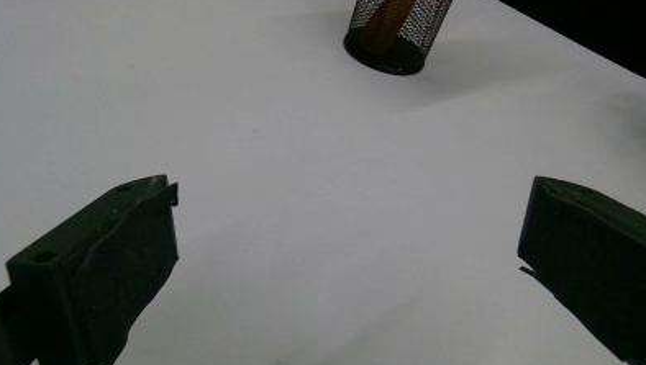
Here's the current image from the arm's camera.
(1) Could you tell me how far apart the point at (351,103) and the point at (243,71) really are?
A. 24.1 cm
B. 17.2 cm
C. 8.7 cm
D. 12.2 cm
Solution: C
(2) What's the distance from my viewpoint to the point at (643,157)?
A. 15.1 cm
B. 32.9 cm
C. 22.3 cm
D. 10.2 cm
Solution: B
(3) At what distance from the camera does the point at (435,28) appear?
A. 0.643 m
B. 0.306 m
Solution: B
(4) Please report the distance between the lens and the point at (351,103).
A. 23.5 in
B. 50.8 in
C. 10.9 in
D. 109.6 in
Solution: C
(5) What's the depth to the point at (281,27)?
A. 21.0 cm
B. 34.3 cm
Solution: B
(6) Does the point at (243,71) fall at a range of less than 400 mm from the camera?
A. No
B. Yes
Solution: B
